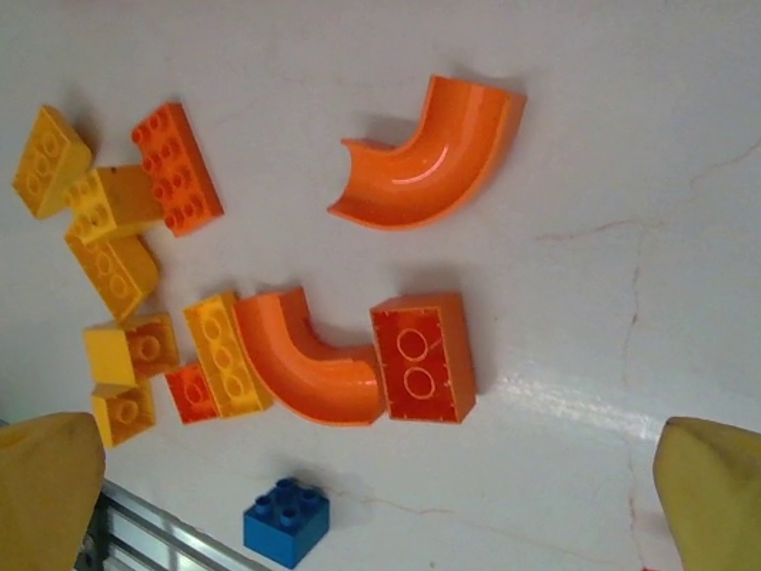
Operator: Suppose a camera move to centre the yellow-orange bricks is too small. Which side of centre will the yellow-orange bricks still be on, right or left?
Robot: left
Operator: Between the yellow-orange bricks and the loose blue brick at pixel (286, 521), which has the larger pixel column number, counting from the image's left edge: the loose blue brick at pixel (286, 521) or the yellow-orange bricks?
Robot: the loose blue brick
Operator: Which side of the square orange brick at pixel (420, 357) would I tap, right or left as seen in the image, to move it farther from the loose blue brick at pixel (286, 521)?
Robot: left
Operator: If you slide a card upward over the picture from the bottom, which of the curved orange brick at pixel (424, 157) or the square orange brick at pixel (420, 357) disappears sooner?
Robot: the square orange brick
